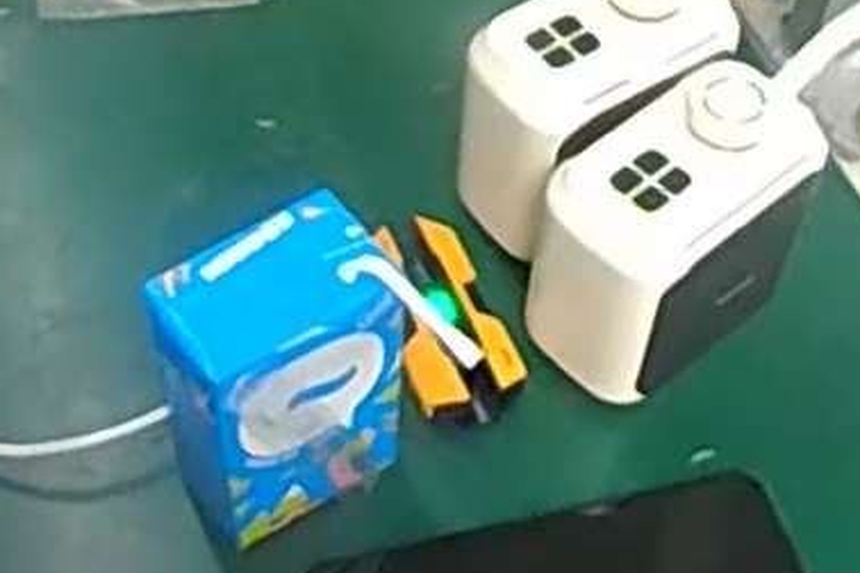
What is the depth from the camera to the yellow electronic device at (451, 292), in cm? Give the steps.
Edges: (409, 219), (494, 421)
Physical size parallel to the image plane ≈ 7.7 cm
Size in the image = √((494 − 409)² + (421 − 219)²) = 219 px
Focal length ≈ 1480 px
Depth = focal length × physical size / size in the image = 1480 × 7.7 / 219 = 52.0 cm
